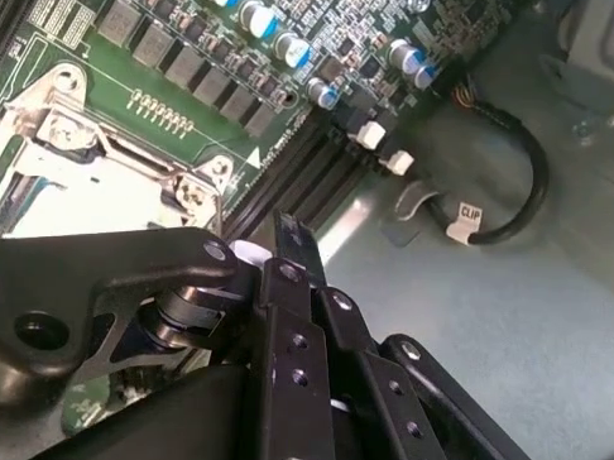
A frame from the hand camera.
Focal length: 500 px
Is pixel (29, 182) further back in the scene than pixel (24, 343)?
Yes
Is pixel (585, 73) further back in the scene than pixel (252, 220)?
No
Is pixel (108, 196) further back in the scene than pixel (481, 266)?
No
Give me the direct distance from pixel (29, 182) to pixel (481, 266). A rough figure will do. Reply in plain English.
The distance separating pixel (29, 182) and pixel (481, 266) is roughly 146 mm.
